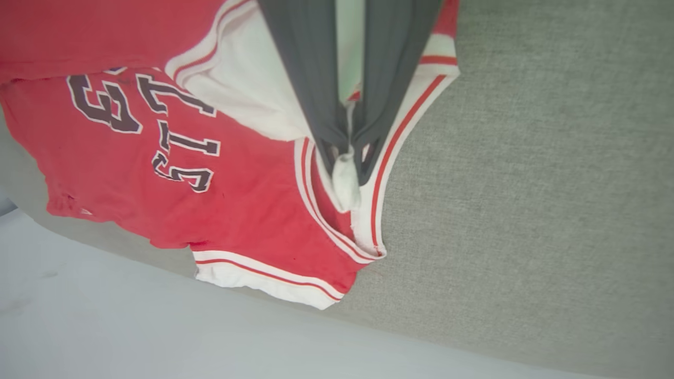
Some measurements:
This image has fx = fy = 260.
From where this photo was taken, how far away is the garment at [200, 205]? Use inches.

9.3

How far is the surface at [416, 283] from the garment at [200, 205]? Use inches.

8.3

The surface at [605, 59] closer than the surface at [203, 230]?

Yes

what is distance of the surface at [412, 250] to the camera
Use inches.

8.3

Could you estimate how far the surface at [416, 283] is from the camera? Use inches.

9.3

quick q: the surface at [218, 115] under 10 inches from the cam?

Yes

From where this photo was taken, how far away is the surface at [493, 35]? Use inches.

4.7

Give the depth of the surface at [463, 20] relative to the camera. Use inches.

4.8

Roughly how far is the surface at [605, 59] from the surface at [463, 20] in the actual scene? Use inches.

2.7

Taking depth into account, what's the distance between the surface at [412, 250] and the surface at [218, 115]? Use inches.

7.0

